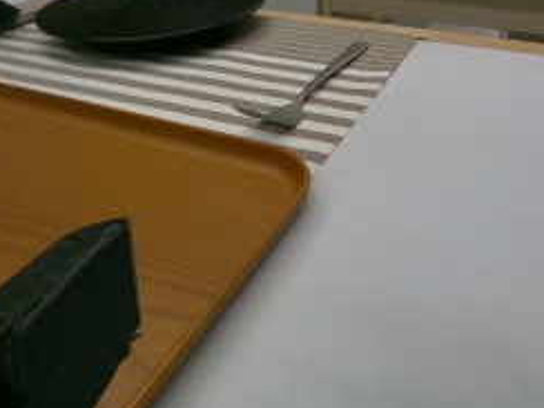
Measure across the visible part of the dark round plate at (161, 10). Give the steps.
Actual span: about 20.2 cm
Opposite edges: (36, 19), (260, 1)
Span in pixels = sqrt((260 - 36)^2 + (19 - 1)^2) = 225 px
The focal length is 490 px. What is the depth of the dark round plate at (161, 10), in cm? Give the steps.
Distance from the camera = focal length * actual span / span in pixels = 490 * 20.2 / 225 = 44.0 cm
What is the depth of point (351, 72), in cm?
36.9
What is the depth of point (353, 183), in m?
0.255
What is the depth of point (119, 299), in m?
0.084
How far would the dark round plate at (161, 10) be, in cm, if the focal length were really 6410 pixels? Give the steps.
Distance from the camera = focal length * actual span / span in pixels = 6410 * 20.2 / 225 = 575.5 cm
